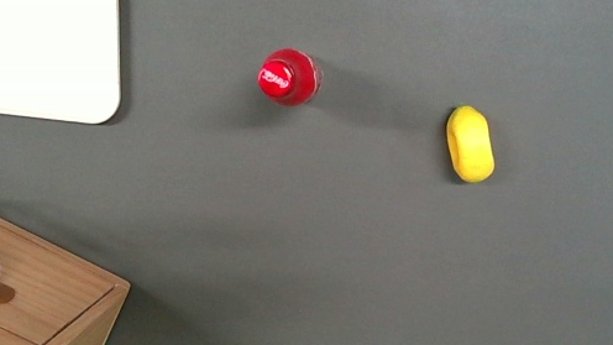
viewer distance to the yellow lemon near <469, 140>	50.1 centimeters
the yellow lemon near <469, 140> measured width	4.4 centimeters
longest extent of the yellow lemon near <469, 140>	8.2 centimeters
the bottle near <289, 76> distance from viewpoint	36.0 centimeters
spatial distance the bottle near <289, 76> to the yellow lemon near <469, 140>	22.6 centimeters
